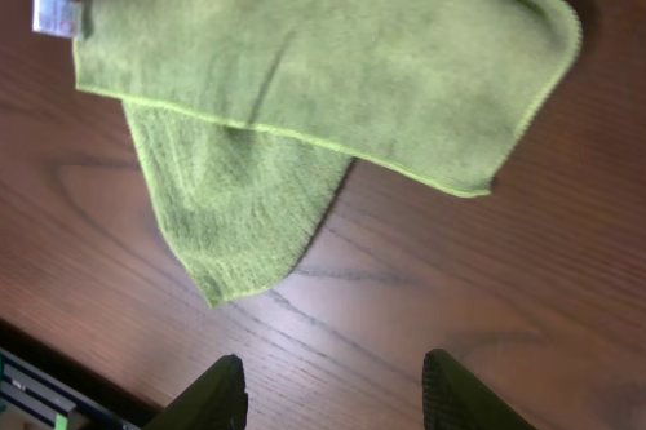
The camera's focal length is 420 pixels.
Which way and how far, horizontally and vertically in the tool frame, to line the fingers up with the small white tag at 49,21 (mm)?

Left: 171 mm and up: 82 mm.

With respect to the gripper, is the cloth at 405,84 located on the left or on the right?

Right.

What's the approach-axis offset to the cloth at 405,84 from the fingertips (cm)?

~17.4 cm.

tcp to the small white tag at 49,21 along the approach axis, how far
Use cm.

~21.3 cm.

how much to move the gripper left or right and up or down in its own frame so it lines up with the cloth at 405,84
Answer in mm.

Right: 43 mm and up: 48 mm.

